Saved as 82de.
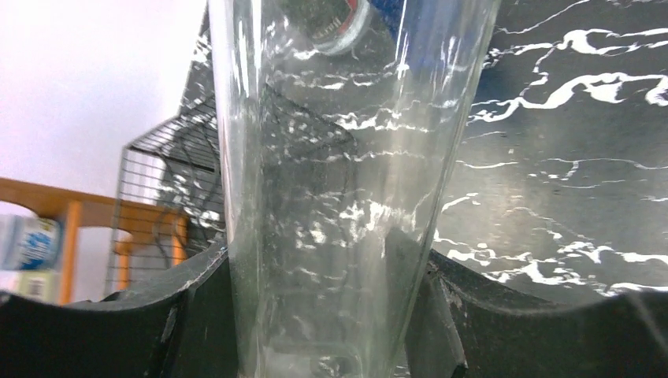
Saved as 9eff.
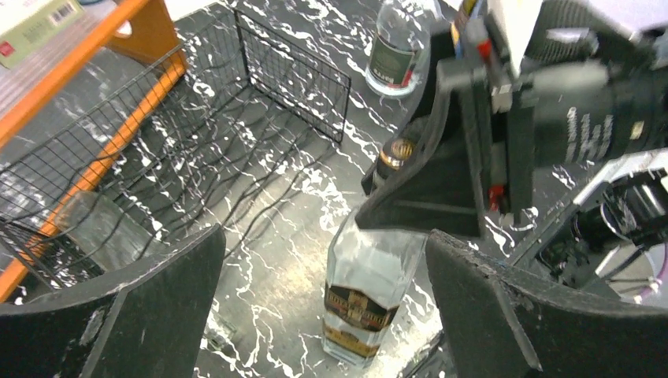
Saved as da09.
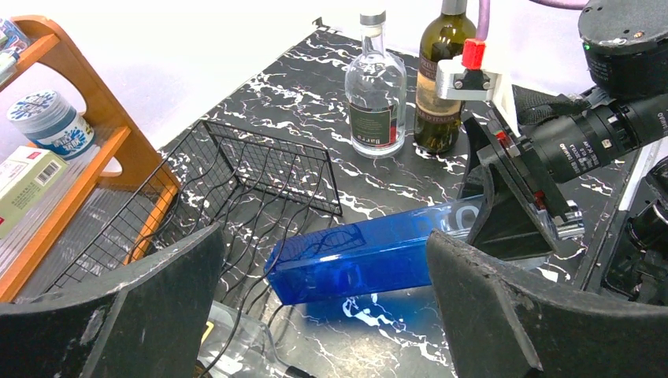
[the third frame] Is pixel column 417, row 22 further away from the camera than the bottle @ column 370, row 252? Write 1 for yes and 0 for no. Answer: 1
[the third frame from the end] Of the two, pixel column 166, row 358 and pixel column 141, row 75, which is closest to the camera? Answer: pixel column 166, row 358
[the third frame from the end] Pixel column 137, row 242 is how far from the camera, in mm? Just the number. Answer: 559
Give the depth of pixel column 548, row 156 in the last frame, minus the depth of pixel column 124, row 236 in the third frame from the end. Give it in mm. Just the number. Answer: -276
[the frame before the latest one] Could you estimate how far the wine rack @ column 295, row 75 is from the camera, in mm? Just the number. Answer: 605
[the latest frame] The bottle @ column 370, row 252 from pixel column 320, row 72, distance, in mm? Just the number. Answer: 539
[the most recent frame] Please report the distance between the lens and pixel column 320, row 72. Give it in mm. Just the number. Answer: 758
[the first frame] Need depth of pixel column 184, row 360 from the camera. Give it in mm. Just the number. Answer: 77
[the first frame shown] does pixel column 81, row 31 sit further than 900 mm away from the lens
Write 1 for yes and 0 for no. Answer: 0
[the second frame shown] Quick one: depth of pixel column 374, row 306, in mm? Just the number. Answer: 269
